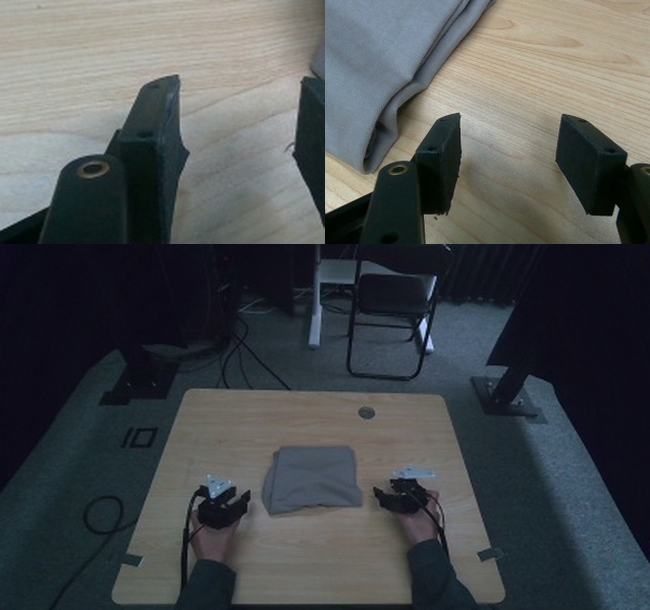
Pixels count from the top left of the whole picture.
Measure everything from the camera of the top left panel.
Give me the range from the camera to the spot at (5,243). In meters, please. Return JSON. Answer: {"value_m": 0.067}
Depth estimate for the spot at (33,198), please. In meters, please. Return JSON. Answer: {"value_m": 0.120}
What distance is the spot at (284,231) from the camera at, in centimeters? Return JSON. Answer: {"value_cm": 11.3}
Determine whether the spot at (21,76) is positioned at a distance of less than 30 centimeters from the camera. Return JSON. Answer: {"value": true}
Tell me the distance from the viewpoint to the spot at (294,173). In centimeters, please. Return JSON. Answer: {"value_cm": 12.2}
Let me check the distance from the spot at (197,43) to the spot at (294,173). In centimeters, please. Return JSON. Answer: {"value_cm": 6.3}
